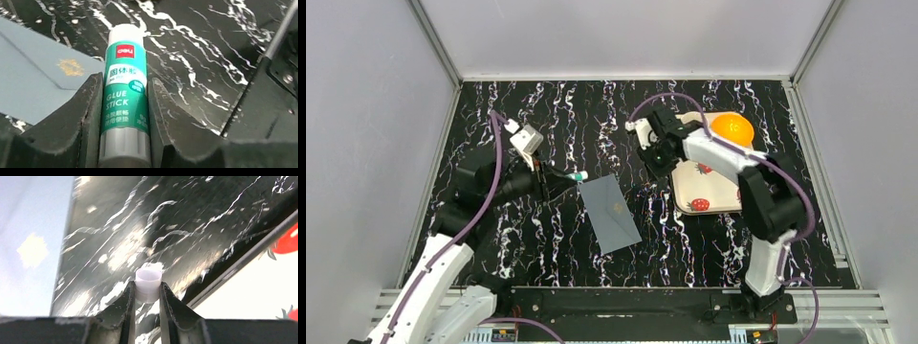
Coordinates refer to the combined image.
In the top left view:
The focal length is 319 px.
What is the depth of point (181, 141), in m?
0.07
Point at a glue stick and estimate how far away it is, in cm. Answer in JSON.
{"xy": [125, 111], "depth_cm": 11.8}
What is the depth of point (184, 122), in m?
0.09
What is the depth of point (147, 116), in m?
0.12
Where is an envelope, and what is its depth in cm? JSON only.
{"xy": [19, 75], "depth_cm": 37.8}
